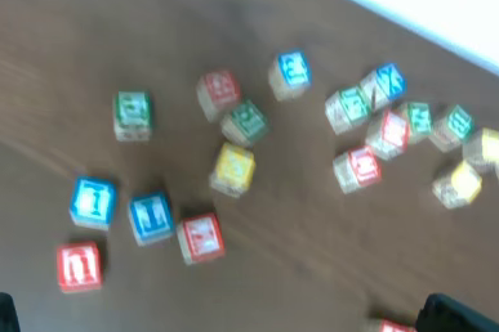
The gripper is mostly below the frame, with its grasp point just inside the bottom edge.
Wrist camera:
Prompt: What's the along-axis gap between the gripper tips and the cube near (96, 191)? Give it in centimetres. Just the number.
Response: 22.9

Prompt: What lateral correction lines the TCP up with the red-lettered block near (199, 230)? Give it in centimetres. Just the number. Positive means right.
Response: -1.3

Prompt: Tool tip moves 9.7 cm along its heading. Still short of the red-lettered block near (199, 230) afterwards?
Response: yep

Prompt: How far left or right should I steer the arm to line up with the cube near (96, 191)? Give it in centimetres. Just the number. Count right as positive.
Response: -9.6

